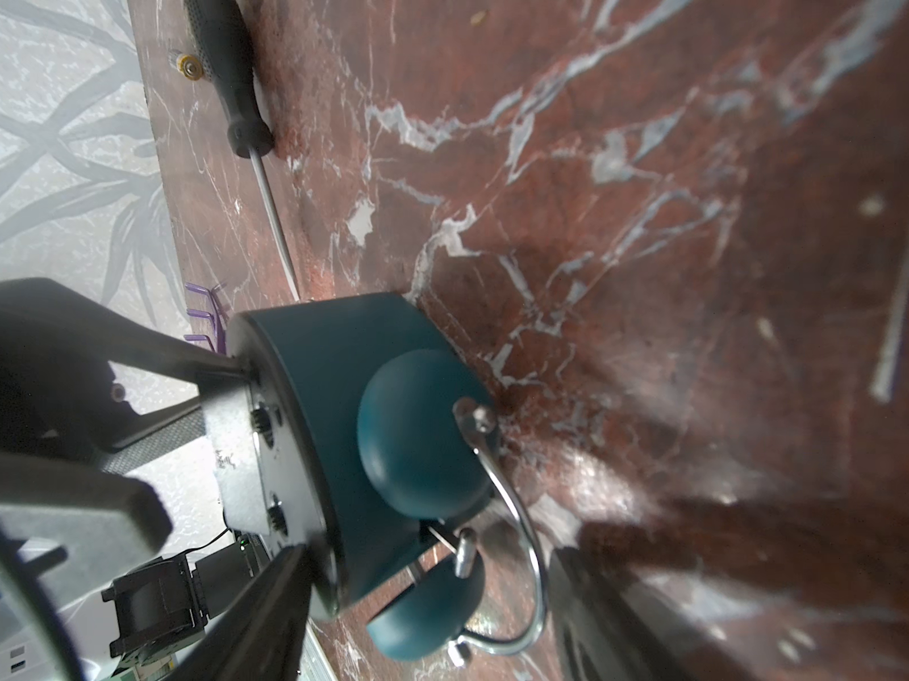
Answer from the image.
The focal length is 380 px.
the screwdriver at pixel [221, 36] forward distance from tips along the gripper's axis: 6 in.
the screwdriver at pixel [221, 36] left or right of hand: Left.
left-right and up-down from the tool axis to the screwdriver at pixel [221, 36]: 4 in left; 5 in up.
